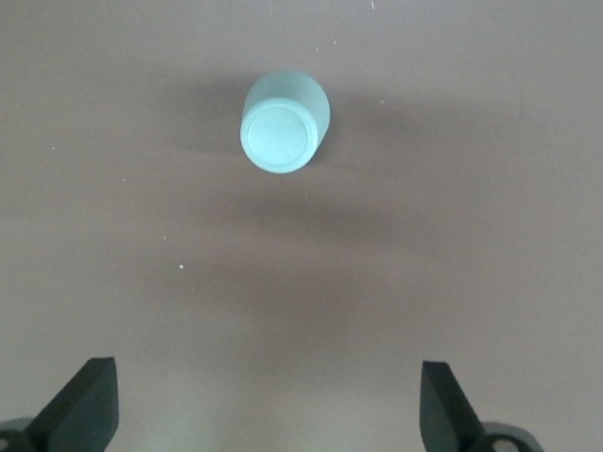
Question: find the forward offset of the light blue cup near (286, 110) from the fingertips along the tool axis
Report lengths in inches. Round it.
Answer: 8 inches

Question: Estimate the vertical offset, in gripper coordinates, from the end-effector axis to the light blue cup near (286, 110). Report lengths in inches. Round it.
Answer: up 4 inches

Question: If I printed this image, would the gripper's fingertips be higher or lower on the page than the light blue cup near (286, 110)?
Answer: lower

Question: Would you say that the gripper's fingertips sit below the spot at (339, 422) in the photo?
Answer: no

